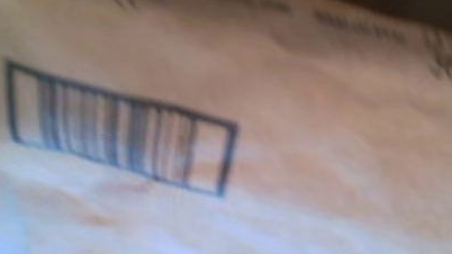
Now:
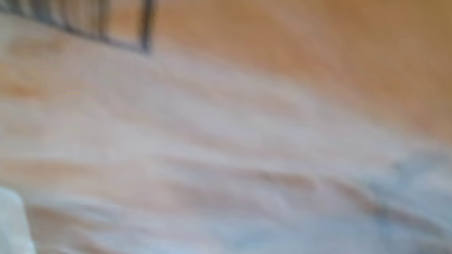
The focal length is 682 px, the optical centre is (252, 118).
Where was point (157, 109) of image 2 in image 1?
[221, 237]
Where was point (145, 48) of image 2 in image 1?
[221, 194]
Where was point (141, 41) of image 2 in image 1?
[217, 188]
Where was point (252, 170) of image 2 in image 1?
out of view
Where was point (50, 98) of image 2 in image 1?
[123, 226]
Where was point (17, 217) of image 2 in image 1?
out of view
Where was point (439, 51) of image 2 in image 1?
out of view
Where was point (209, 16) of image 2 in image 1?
[278, 168]
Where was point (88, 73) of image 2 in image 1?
[164, 209]
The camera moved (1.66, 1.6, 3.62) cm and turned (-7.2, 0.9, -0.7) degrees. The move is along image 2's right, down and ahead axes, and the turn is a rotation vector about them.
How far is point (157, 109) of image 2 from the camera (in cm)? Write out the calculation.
Same point in image 1: (221, 237)
Lens distortion: small
Without the rotation = (221, 237) rotated by (7.2, -0.9, 0.7) degrees = (210, 150)
Disparity in x = 210 − 157 = 53 px
Pixels from centre = 210 − 252 = -42 px
Depth = (focal length × move right − pixels from centre × move ahead) ÷ disparity = (682 × 1.66 − (-42) × 3.62) ÷ 53 = (1132.12 − (-152.04)) ÷ 53 = 1284.16 ÷ 53 = 24.2 cm
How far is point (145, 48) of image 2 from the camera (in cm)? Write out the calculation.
Same point in image 1: (221, 194)
Lens distortion: small
Without the rotation = (221, 194) rotated by (7.2, -0.9, 0.7) degrees = (210, 108)
Disparity in x = 210 − 145 = 65 px
Pixels from centre = 210 − 252 = -42 px
Depth = (focal length × move right − pixels from centre × move ahead) ÷ disparity = (682 × 1.66 − (-42) × 3.62) ÷ 65 = (1132.12 − (-152.04)) ÷ 65 = 1284.16 ÷ 65 = 19.8 cm
